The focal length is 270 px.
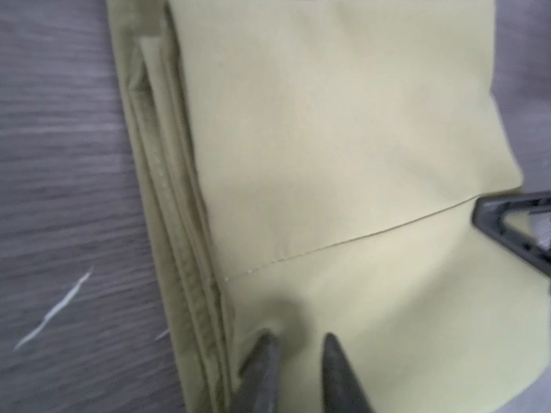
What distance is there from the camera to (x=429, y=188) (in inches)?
4.74

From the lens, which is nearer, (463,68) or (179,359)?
(179,359)

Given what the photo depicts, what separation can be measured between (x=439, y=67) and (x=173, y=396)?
0.568 ft

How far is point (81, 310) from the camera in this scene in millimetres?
84

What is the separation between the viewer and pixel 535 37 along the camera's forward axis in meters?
0.224

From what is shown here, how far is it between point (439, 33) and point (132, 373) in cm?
18.7

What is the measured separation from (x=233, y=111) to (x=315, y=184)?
38 millimetres

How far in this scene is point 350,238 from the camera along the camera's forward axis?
0.105 m

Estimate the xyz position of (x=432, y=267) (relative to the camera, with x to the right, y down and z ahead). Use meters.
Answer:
(0.075, 0.027, 0.121)

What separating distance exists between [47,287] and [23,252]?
0.011 m

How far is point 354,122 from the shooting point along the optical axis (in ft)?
0.346

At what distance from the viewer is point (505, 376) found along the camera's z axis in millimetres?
138

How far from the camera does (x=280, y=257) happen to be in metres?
0.097

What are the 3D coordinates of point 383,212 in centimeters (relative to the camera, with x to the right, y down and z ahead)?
(4.6, 0.2, 10.9)

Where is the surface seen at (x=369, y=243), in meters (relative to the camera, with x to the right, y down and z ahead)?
(0.039, 0.014, 0.108)

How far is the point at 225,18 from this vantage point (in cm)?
8.8

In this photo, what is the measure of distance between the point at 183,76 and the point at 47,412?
9.8 cm

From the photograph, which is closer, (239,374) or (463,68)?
(239,374)

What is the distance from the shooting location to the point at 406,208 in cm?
11.4

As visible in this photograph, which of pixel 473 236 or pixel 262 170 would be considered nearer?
pixel 262 170
